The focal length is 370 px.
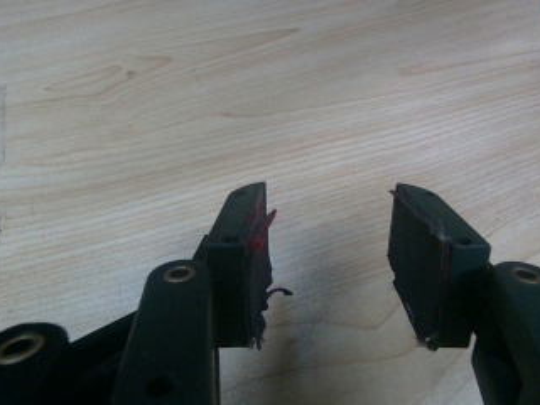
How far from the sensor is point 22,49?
0.671ft

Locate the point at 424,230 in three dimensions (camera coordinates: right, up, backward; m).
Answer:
(0.035, -0.006, -0.081)

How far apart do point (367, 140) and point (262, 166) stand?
0.05 metres

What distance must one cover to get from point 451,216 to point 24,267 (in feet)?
0.46

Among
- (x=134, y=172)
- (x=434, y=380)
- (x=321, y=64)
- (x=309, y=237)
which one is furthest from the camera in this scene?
(x=321, y=64)

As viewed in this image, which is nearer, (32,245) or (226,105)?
(32,245)

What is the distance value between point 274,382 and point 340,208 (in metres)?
0.07

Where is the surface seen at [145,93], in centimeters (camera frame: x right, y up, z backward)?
(-5.9, 5.2, -18.1)

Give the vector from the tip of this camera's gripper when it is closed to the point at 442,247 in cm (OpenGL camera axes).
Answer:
(1.8, -0.2, 4.0)

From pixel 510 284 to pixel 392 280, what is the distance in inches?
2.30

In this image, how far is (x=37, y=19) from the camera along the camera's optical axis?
8.66 inches

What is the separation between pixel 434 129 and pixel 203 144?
0.10 meters

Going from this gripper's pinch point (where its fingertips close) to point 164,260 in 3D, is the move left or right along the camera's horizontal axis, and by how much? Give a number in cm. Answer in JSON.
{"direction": "left", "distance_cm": 5.5}

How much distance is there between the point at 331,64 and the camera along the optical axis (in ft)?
0.61

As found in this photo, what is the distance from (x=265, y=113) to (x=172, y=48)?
72mm

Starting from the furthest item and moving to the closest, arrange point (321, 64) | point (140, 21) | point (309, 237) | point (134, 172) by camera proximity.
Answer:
point (140, 21) > point (321, 64) > point (134, 172) > point (309, 237)

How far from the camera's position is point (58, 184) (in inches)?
6.06

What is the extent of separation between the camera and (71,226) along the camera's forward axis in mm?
143

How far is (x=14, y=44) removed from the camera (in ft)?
0.68

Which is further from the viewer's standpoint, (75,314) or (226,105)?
(226,105)

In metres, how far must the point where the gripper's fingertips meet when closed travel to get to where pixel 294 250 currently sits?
0.02

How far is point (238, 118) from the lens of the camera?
0.17 m

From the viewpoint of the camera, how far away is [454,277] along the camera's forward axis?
7.2 cm

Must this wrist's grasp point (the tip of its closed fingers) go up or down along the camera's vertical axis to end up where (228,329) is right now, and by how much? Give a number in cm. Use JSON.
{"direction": "down", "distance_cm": 1.9}

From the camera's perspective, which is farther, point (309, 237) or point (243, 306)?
point (309, 237)

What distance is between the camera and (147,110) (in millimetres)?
175

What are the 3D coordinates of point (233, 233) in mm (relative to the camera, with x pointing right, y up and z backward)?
(-7, -7, -78)
